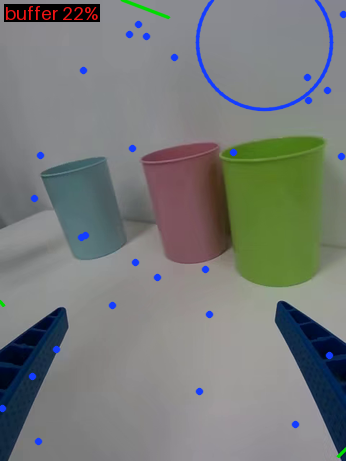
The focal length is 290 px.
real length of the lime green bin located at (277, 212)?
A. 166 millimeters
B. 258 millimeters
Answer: B
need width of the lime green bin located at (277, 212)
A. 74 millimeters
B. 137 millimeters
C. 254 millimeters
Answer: B
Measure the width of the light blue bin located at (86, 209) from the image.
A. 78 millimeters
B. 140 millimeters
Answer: B
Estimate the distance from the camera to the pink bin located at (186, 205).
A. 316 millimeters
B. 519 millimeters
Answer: B
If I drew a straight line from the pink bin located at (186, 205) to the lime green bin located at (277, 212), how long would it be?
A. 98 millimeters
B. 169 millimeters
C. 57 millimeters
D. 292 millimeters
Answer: B
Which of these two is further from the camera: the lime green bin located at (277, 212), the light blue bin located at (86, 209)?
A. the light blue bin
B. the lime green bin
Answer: A
